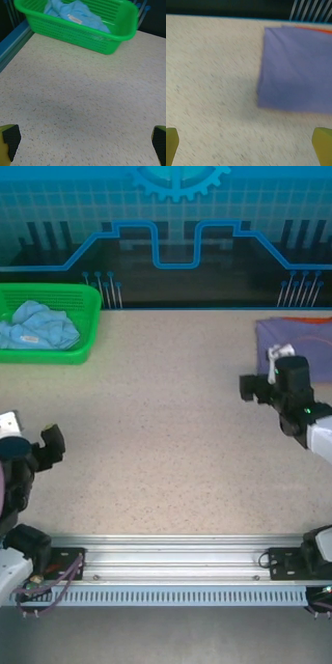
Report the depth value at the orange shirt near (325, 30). Roughly 14.2 in
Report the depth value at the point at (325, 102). Roughly 10.1 in
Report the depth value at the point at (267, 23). Roughly 16.2 in
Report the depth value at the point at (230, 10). Roughly 16.8 in
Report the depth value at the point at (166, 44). Roughly 13.9 in
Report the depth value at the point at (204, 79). Roughly 11.8 in
